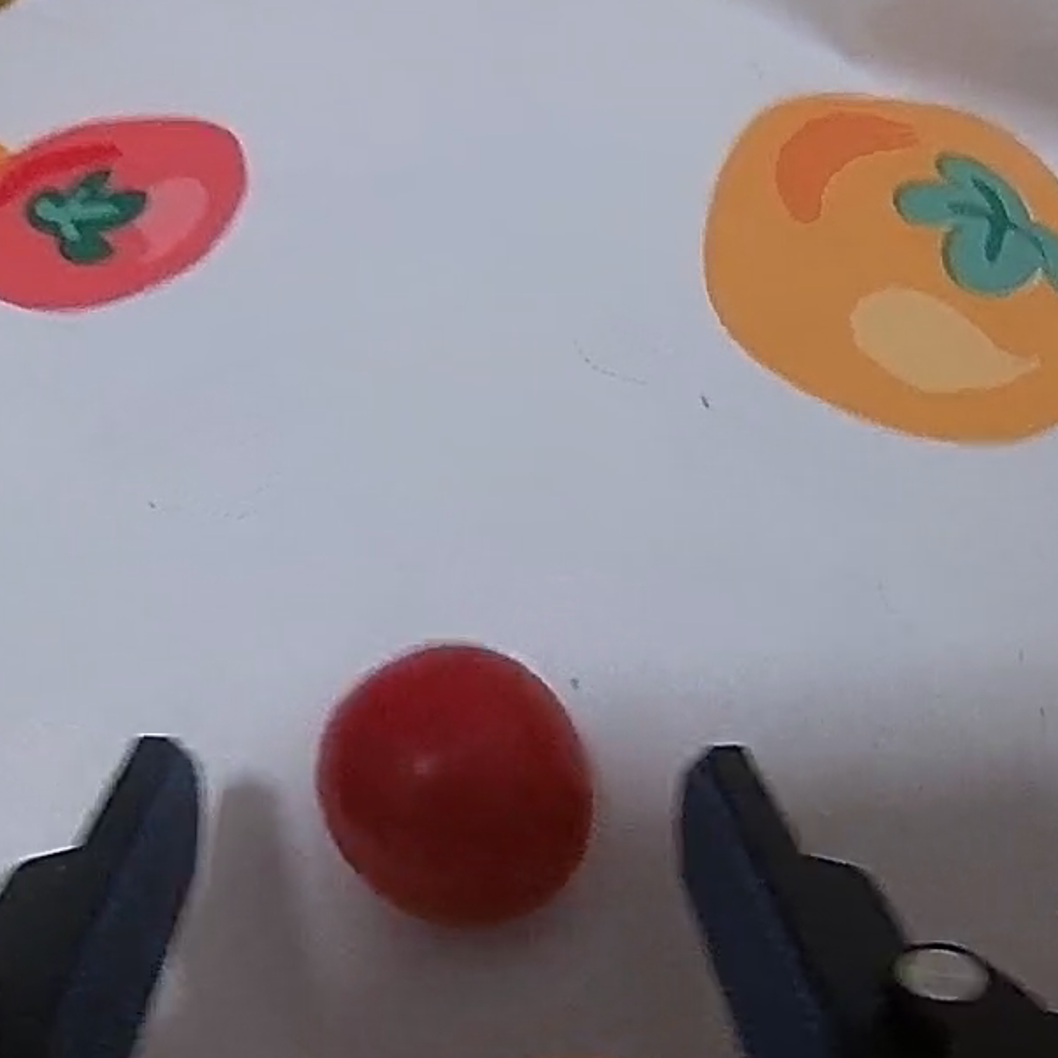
Put a dot at the midpoint of the small red tomato at column 448, row 764 and the round tomato at column 106, row 209: is the small red tomato at column 448, row 764 to the dot's left or right?

right

Someone sees this photo directly on a screen. Which half, left or right, should they look at to find the round tomato at column 106, row 209?

left

If pixel size alone were used to judge real size, would that method underestimate or overestimate the round tomato at column 106, row 209 relative to the small red tomato at column 448, row 764?

underestimate

For an observer way out past the small red tomato at column 448, row 764 and the round tomato at column 106, row 209, facing the camera, which would be the background object, the small red tomato at column 448, row 764 or the round tomato at column 106, row 209?

the small red tomato

